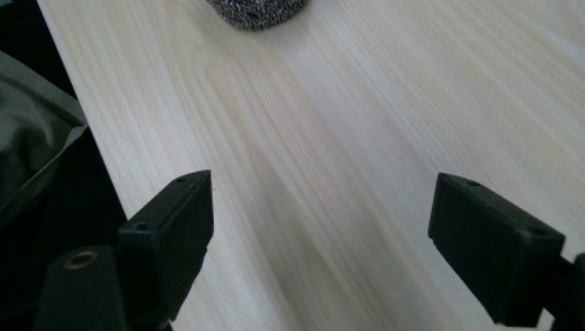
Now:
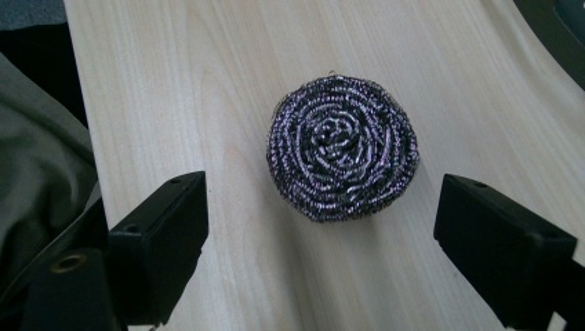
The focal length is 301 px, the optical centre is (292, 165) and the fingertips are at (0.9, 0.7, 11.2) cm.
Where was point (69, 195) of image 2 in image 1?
[45, 141]
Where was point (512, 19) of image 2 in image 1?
out of view
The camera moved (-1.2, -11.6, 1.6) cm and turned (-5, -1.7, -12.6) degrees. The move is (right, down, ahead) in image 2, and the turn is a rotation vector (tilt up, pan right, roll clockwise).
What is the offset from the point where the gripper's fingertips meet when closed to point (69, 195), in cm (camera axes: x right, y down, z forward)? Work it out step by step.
In image 1: (45, 141)
Lens distortion: small
With the camera's turn undone = (45, 141) rotated by (5, 1.7, 12.6) degrees = (69, 63)
Shift in y = 63 - 195 = -132 px
Pixels from centre = 63 - 165 = -102 px
Depth = (focal length * move down - pixels from centre * move ahead) / shift = (301 * (-11.6) - (-102) * 1.6) / (-132) = (-3491.6 - (-163.2)) / (-132) = -3328.4 / (-132) = 25.2 cm
Right of the camera = (x - centre x) * depth / focal length = (69 - 292) * 25.2 / 301 = -18.7 cm
Down from the camera = (y - centre y) * depth / focal length = (195 - 165) * 25.2 / 301 = 2.5 cm
From the fingertips = (right, down, depth) - fingertips = (-18.7, 2.5, 25.2) - (0.9, 0.7, 11.2) = (-19.6, 1.8, 14.0) cm
Between the fingers? no
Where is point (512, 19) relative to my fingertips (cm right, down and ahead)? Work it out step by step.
In image 1: out of view, so can't triangulate
Depth by eye ~ 15.5 cm
Right of the camera ~ 11.5 cm
Down from the camera ~ -7.6 cm
From the fingertips = (right, down, depth) - fingertips = (11.5, -7.6, 15.5) - (0.9, 0.7, 11.2) = (10.6, -8.3, 4.3) cm
Between the fingers? no
